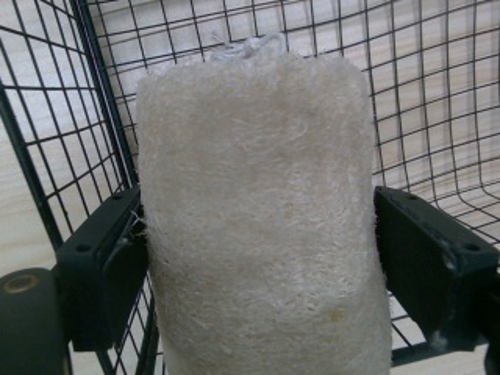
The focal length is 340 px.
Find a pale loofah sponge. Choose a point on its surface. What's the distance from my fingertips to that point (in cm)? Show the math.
Where the fingertips would meet: pixel (257, 210), depth ≈ 11.4 cm
Pale loofah sponge: pixel (260, 211), depth ≈ 7.2 cm
Forward = object depth - fingertip depth = 7.2 - 11.4 = -4.2 cm
Right of the fingertips ≈ -0.3 cm
Down from the fingertips ≈ -0.2 cm
Distance = √(forward² + right² + down²) = √((-4.2)² + (-0.3)² + (-0.2)²) = 4.2 cm
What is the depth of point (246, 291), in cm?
7.4
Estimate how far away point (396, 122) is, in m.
0.17
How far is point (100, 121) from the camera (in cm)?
15.0
